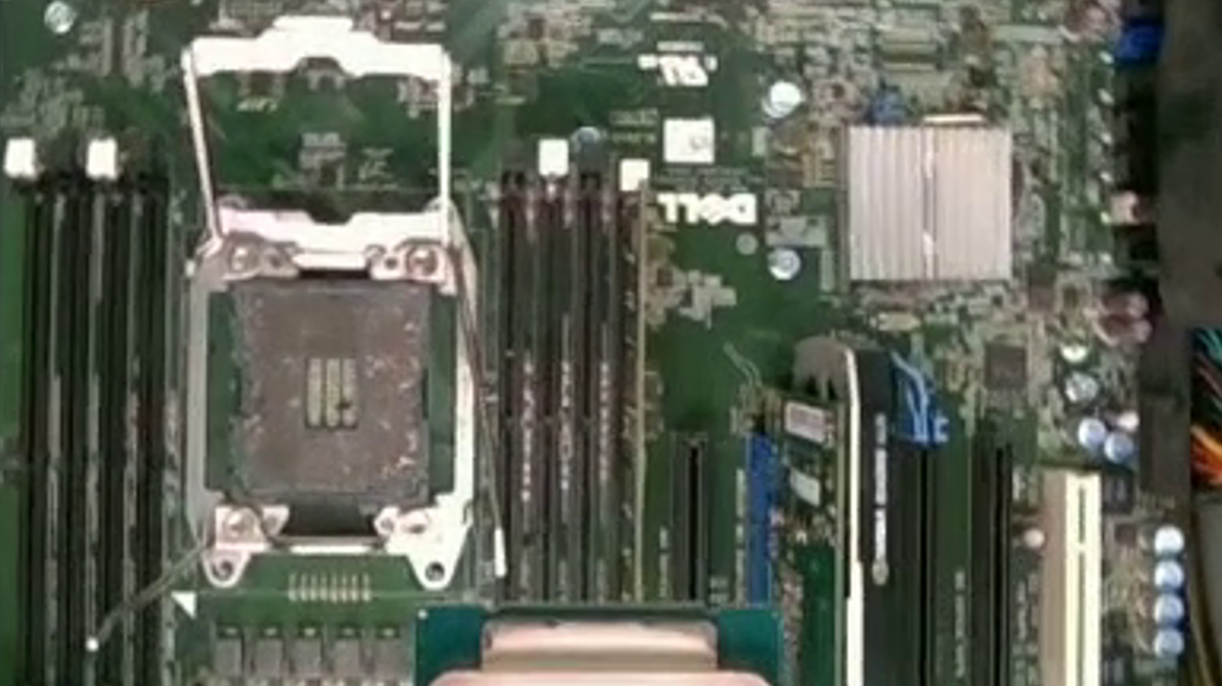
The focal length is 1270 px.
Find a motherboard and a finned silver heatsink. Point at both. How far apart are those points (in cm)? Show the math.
Motherboard: pixel (639, 246), depth ~ 33.6 cm
Finned silver heatsink: pixel (928, 188), depth ~ 33.4 cm
Gap in the image plane ~ 7.8 cm
Depth gap = 33.6 - 33.4 = 0.2 cm
Distance = sqrt(gap in the image plane**2 + depth gap**2) = sqrt(7.8**2 + 0.2**2) = 7.8 cm
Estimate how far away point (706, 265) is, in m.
0.340
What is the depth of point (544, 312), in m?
0.333
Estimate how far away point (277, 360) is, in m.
0.332
